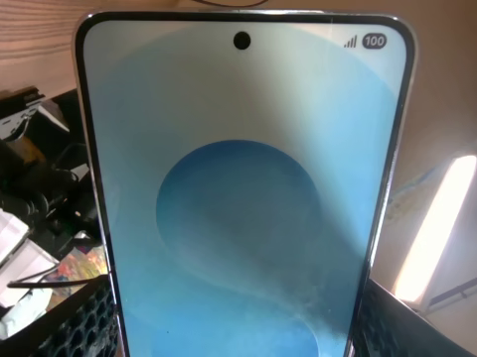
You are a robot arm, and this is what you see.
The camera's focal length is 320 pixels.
Query: Is the phone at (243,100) at a distance of less than 2 cm from the tips of the gripper fingers?
A) No
B) Yes
Result: A)
